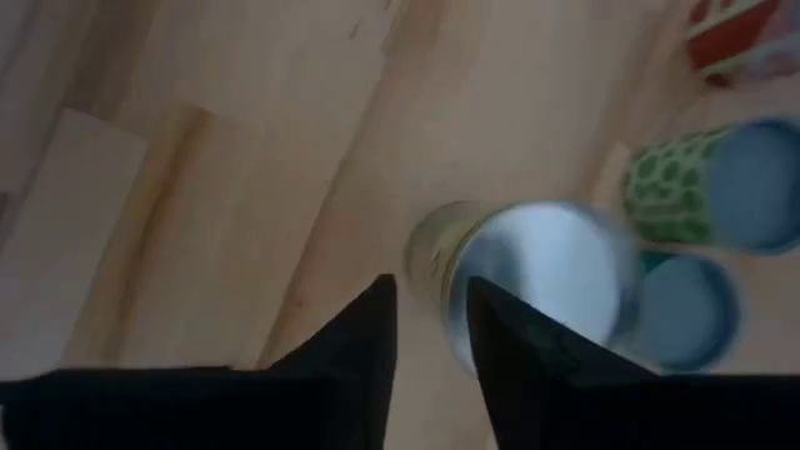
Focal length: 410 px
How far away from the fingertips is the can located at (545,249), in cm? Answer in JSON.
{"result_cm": 4.4}

